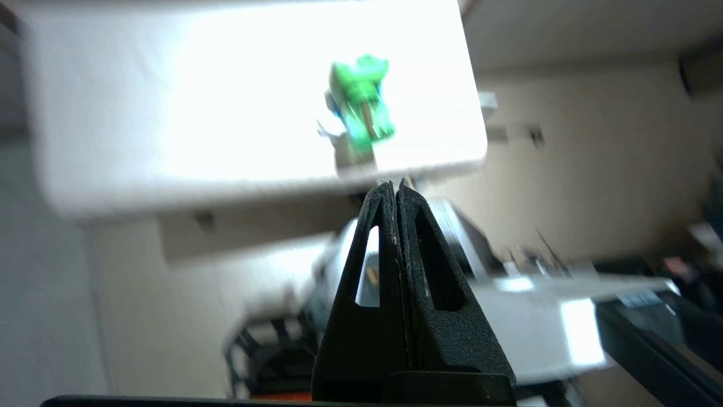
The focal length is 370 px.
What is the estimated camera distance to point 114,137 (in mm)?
381

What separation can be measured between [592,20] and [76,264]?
5.045 feet

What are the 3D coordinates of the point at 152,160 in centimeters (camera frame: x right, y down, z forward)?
(-22.0, -5.1, 38.2)

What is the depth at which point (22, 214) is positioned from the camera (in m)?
1.043

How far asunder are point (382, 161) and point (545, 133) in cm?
101.1

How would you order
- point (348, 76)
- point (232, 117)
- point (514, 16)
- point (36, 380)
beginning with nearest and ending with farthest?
point (348, 76) → point (232, 117) → point (514, 16) → point (36, 380)

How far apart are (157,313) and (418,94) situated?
1.034 metres

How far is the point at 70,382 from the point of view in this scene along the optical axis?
1030 millimetres

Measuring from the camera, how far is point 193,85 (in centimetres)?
40.1

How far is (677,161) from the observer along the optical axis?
1290 mm

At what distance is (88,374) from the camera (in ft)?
3.425

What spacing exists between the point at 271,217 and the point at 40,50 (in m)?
0.792

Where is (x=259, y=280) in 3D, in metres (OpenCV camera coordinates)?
(-0.319, 0.220, 1.135)

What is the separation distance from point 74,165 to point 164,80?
0.126m

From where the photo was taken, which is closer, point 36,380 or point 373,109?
point 373,109

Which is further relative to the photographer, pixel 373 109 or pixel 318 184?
pixel 318 184

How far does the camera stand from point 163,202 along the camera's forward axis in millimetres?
380

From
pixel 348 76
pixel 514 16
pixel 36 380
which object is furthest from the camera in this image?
pixel 36 380

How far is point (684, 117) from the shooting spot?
1297 millimetres

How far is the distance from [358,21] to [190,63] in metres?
0.202

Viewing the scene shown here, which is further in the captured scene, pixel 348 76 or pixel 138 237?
pixel 138 237

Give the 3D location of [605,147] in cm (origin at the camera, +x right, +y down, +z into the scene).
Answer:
(82.9, -21.3, 125.2)

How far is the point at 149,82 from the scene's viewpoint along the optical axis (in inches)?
15.53
